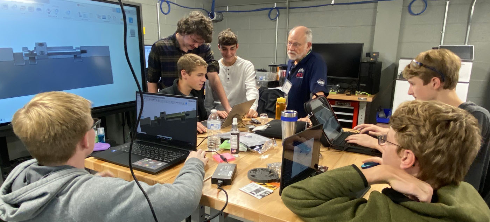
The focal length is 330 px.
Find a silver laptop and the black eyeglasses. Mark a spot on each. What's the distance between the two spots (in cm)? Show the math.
Silver laptop: at (235, 113), depth ≈ 172.4 cm
Black eyeglasses: at (429, 67), depth ≈ 133.5 cm
Gap across the image ≈ 81.8 cm
Depth gap = 172.4 − 133.5 = 38.9 cm
Straight-line distance = √(gap across the image² + depth gap²) = √(81.8² + 38.9²) = 90.6 cm
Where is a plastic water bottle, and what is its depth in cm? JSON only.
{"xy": [214, 131], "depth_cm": 160.2}
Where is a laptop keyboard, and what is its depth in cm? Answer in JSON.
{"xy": [152, 152], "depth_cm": 132.5}
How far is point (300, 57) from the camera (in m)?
2.160
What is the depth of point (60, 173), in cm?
86.8
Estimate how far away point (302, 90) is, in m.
2.132
